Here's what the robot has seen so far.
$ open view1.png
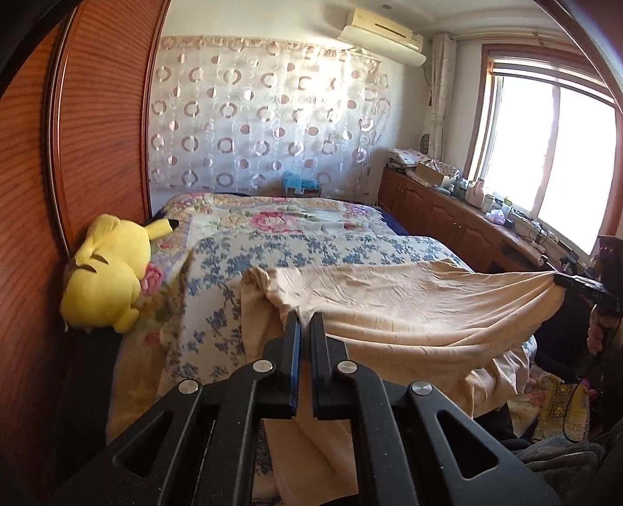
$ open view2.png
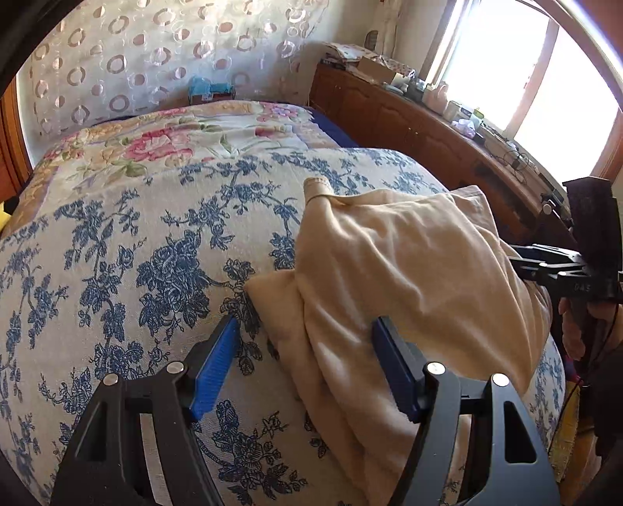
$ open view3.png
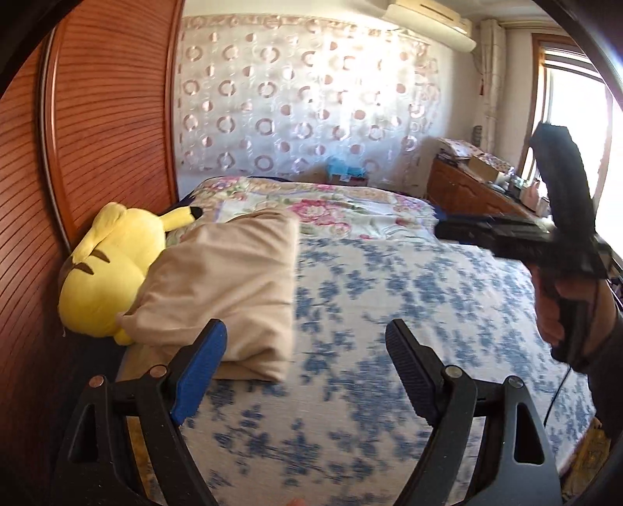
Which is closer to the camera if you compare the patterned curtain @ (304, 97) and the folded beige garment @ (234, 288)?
The folded beige garment
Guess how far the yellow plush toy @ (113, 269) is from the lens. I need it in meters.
0.378 metres
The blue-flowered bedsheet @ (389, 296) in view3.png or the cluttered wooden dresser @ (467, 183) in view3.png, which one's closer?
The blue-flowered bedsheet
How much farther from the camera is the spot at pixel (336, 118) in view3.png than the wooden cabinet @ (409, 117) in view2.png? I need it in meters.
0.539 metres
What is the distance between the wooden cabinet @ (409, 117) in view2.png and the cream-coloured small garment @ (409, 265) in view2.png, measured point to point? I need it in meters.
1.366 metres
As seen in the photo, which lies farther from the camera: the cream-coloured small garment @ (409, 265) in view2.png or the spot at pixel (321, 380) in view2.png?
The cream-coloured small garment @ (409, 265) in view2.png
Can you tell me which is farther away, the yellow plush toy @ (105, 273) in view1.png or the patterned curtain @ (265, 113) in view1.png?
The patterned curtain
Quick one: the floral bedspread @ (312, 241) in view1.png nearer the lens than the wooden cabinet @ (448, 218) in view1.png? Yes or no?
Yes
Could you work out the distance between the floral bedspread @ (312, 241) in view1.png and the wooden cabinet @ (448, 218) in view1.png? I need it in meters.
1.463 metres
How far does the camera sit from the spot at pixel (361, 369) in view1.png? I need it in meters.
0.076 metres
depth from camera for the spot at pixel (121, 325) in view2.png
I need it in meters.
0.099 metres
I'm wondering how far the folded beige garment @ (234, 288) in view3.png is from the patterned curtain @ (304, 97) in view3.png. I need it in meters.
1.798 metres
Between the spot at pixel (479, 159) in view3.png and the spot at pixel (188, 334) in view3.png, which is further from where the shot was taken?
The spot at pixel (479, 159) in view3.png
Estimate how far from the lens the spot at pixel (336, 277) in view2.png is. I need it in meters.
0.116 metres
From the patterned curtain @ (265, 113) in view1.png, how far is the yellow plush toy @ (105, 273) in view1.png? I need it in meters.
1.760 metres
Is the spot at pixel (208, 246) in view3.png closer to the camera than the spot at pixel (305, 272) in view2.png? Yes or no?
No
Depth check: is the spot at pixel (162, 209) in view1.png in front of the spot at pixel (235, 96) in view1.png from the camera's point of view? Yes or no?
Yes
